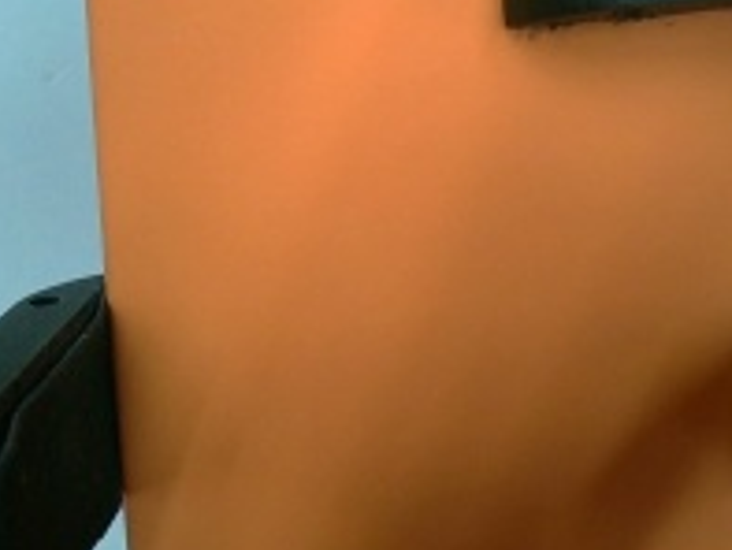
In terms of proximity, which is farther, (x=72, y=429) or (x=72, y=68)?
(x=72, y=68)

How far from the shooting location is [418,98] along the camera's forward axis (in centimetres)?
7.7

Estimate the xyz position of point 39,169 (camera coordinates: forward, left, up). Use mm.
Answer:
(199, 79, 25)

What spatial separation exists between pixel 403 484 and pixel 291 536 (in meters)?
0.013

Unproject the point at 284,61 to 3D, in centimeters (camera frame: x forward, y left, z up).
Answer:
(7.7, 0.7, 2.0)

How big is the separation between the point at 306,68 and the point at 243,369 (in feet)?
0.099

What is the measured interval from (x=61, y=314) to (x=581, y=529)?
2.31 inches

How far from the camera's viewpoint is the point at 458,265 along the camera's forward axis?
80 mm

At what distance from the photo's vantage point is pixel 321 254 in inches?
3.14

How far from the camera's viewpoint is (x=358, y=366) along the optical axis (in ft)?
0.269

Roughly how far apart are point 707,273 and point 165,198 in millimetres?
54

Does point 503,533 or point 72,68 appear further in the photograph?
point 72,68

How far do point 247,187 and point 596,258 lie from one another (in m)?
0.035

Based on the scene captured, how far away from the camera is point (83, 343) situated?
7.9 centimetres

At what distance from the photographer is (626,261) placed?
80 mm

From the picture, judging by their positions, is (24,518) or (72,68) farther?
(72,68)

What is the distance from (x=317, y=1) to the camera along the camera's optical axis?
7.6cm

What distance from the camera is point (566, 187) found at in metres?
0.078

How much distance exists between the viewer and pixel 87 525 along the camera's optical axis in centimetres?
7.9

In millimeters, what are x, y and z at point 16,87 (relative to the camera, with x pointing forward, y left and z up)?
(196, 82, 44)

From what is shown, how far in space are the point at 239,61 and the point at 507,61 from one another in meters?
0.025
